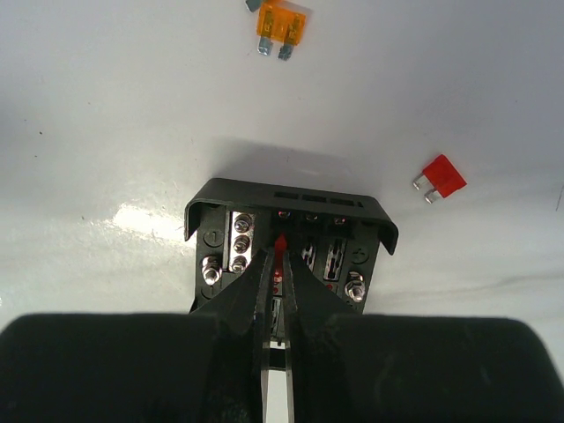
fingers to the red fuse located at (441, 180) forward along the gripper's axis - 3.6 centimetres.
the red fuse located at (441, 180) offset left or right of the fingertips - 8.1 centimetres right.
